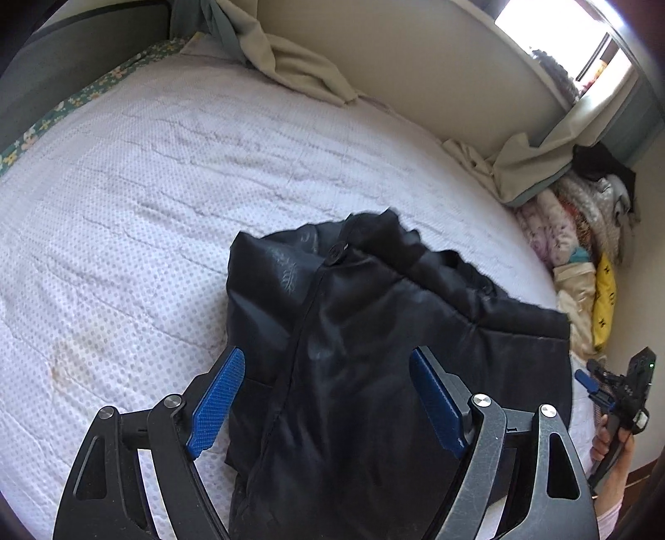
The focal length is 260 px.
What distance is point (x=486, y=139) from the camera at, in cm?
73.7cm.

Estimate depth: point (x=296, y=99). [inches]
19.3in.

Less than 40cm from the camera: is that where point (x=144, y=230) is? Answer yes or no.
Yes.

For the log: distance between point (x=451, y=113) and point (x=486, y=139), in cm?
18.7cm.

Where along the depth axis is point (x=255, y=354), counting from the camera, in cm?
15.9cm.

